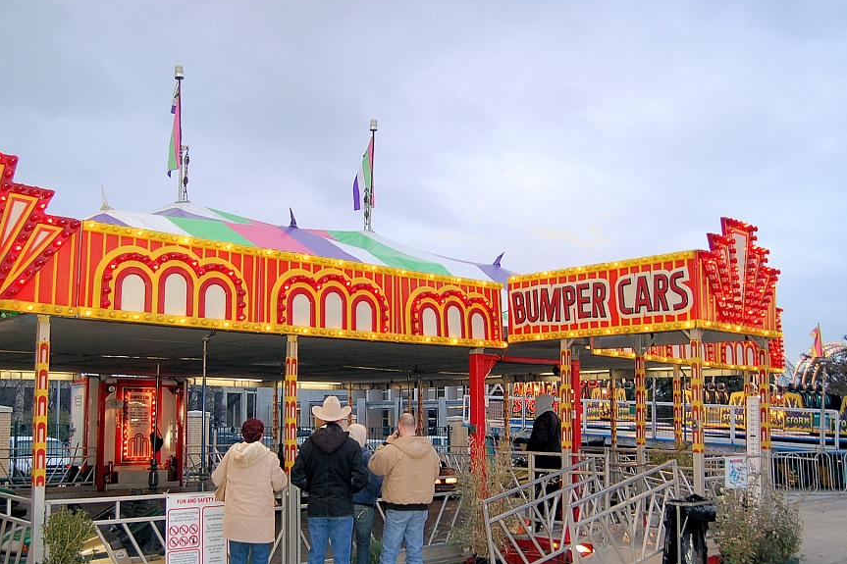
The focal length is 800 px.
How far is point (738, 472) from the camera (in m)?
9.328
